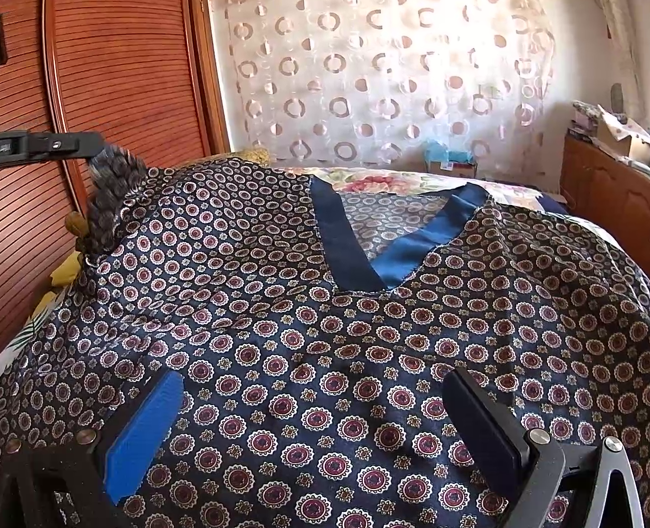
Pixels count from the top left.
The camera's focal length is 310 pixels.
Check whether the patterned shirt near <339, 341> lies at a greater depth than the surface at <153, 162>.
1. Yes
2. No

2

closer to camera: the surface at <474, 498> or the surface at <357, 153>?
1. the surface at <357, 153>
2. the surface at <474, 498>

2

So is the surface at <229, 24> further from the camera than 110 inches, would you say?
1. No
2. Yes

1

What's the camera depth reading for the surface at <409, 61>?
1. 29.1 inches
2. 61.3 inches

2

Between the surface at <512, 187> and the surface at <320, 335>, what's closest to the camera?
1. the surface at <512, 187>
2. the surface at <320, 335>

2

